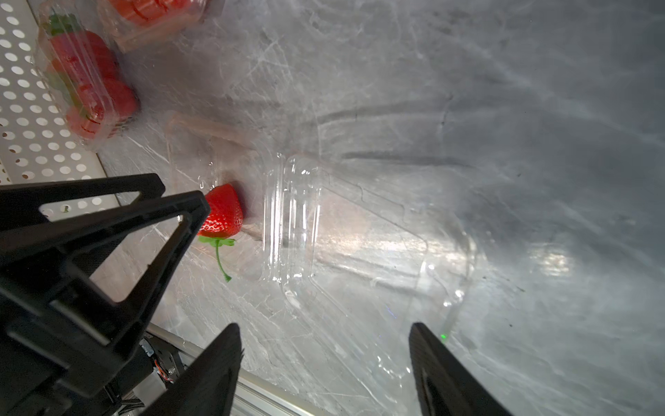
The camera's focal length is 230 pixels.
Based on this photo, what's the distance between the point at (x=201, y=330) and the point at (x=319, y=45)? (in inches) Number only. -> 13.8
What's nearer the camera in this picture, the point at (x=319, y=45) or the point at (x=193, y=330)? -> point at (x=319, y=45)
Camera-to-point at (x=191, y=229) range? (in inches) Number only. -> 5.6
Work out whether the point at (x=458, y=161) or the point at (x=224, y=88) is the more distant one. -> point at (x=224, y=88)
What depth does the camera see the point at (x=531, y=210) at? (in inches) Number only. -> 4.1
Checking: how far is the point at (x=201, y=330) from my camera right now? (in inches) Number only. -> 12.5
